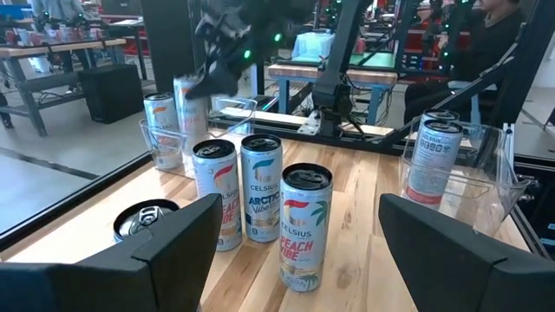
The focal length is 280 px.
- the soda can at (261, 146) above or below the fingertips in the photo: Above.
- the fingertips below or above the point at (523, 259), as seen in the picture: Above.
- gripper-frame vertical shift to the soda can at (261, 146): Down 5 cm.
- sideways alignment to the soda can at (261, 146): Left 3 cm.
